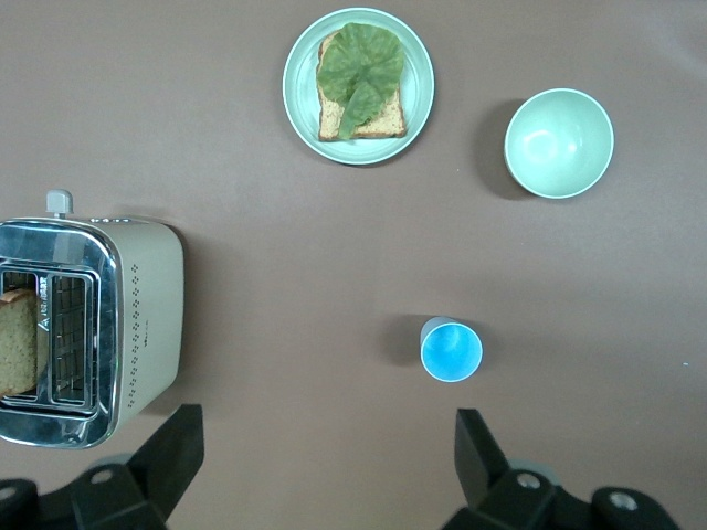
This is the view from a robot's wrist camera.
> nearer the camera? the spot at pixel 232,267 or the spot at pixel 112,406
1. the spot at pixel 112,406 2. the spot at pixel 232,267
1.
> Depth to the spot at pixel 491,393, please.
1. 1.32 m 2. 0.63 m
2.
> Estimate the camera's range to the spot at pixel 536,42.
1. 0.83 m 2. 1.20 m 3. 1.73 m 4. 0.57 m
4.
> does the spot at pixel 407,69 sit further than 0.9 m away from the lens
1. Yes 2. No
2.
